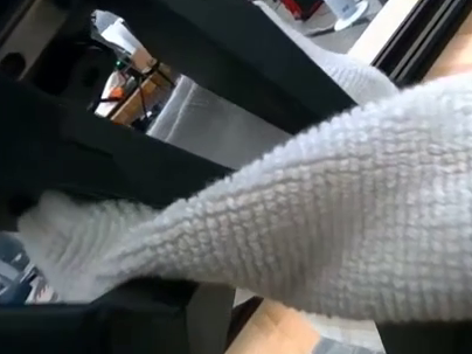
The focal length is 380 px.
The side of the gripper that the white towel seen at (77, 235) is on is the left.
